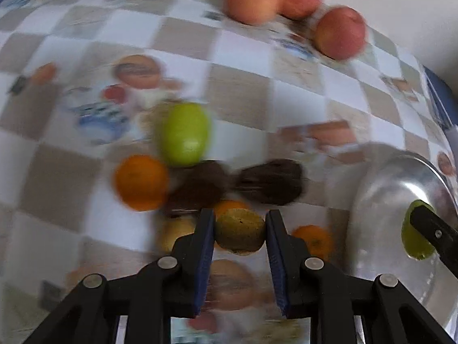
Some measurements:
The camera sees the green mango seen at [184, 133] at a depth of 17.1 centimeters.
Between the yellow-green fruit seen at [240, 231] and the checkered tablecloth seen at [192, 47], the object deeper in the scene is the checkered tablecloth.
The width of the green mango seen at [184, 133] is 3.8 centimeters.
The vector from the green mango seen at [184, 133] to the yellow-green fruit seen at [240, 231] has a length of 8.7 centimeters.
